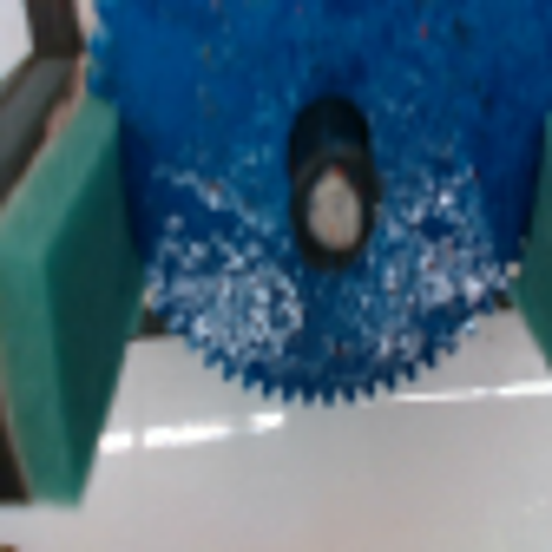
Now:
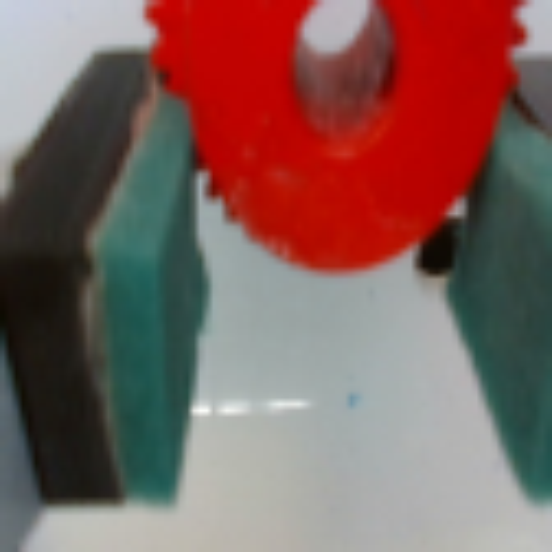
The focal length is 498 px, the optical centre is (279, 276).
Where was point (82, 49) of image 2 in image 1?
out of view
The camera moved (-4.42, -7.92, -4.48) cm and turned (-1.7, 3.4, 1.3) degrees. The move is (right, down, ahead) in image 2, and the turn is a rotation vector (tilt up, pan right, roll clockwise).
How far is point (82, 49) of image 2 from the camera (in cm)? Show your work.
In image 1: out of view, so can't triangulate
Depth: about 27.2 cm
